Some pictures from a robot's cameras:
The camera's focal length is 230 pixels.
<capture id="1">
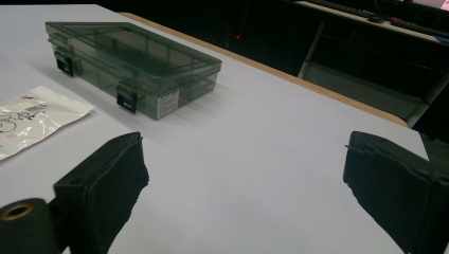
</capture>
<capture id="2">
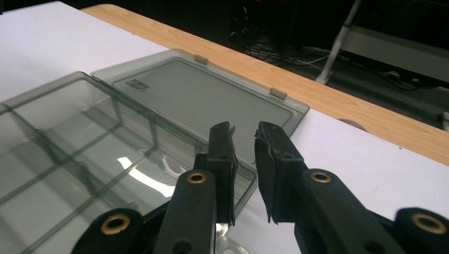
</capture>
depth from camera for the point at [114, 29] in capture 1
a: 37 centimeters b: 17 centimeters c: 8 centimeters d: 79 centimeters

a

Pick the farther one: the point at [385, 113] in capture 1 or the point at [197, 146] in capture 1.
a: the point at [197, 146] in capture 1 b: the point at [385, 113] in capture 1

b

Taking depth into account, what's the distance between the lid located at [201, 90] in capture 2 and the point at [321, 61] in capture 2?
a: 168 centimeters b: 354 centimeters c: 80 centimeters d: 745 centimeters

a

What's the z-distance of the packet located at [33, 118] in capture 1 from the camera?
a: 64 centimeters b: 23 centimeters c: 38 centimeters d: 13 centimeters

b

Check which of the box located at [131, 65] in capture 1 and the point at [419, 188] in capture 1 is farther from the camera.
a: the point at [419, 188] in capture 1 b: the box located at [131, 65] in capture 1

b

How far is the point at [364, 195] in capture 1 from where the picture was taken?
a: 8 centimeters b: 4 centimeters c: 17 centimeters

a

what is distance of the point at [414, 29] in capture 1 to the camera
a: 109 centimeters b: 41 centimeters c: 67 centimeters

a

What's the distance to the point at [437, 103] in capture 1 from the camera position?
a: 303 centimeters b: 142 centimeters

b

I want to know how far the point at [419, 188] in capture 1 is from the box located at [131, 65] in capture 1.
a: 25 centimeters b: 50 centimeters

a

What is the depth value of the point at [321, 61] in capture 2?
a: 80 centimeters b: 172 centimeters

b

